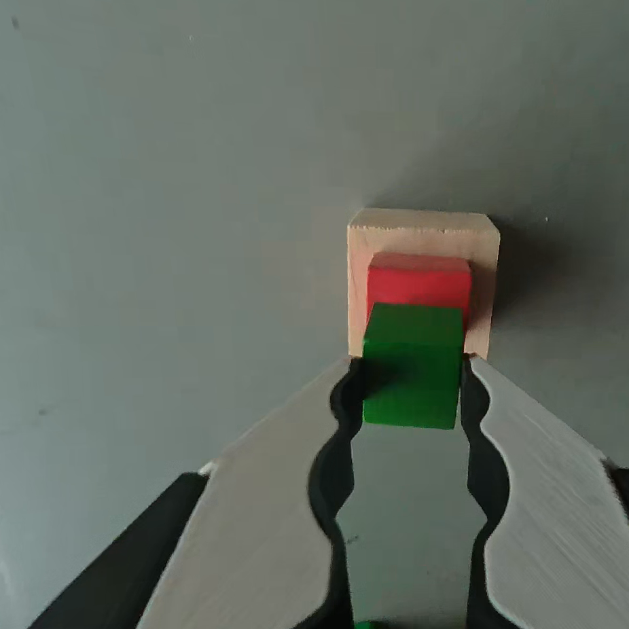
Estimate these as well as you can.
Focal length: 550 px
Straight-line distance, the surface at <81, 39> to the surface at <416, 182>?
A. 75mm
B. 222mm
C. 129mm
C
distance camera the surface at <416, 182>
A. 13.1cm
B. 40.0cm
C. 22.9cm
C
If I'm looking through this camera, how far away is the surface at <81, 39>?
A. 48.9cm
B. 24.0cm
B
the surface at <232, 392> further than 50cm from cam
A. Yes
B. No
B
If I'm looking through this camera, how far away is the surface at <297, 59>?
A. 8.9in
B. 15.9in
A
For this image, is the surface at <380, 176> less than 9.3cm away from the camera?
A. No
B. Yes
A
